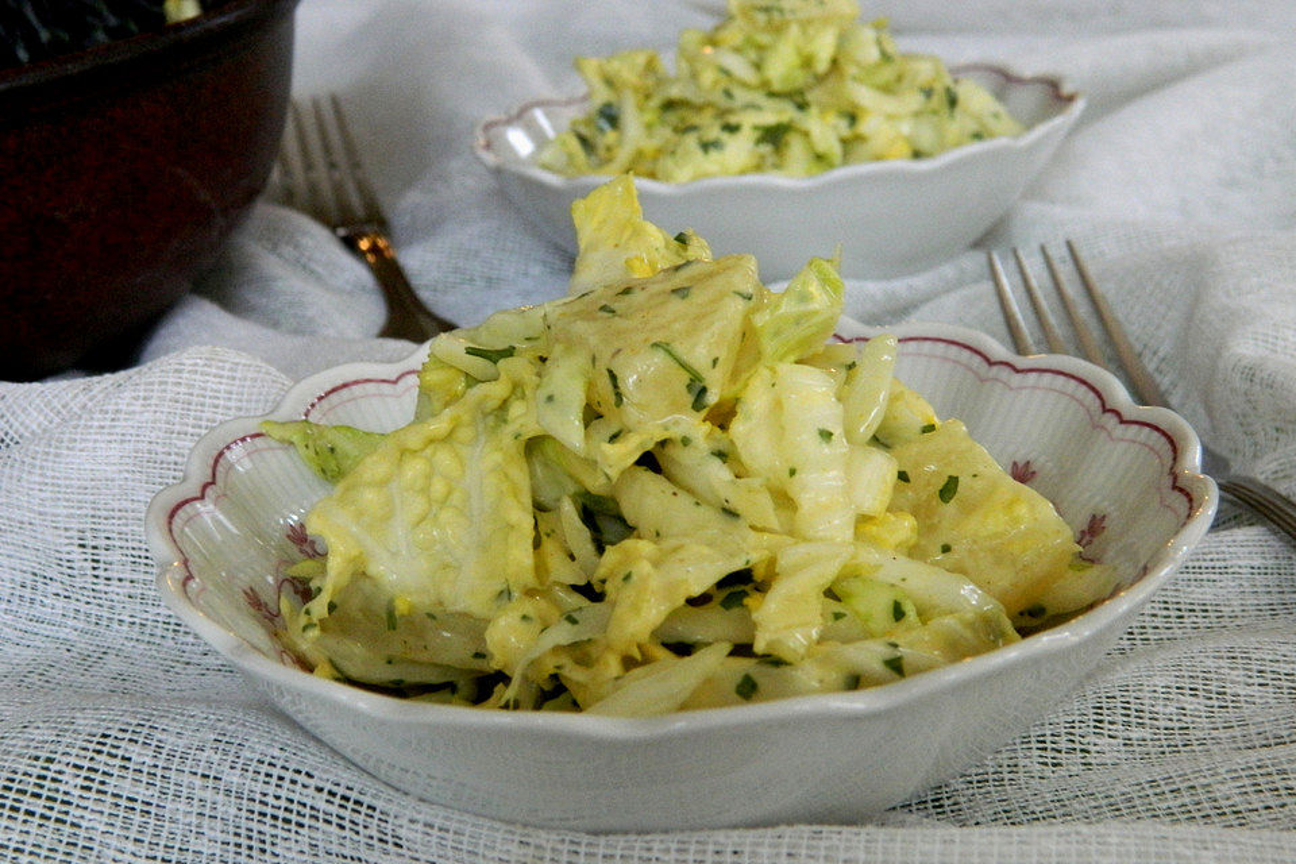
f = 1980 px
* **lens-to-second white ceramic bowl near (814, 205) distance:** 500 millimeters
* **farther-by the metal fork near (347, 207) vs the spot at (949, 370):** 230 millimeters
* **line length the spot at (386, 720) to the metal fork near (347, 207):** 348 millimeters
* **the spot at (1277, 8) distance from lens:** 744 millimeters
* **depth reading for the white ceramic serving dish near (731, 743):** 290 millimeters
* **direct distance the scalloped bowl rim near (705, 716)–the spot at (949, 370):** 130 millimeters
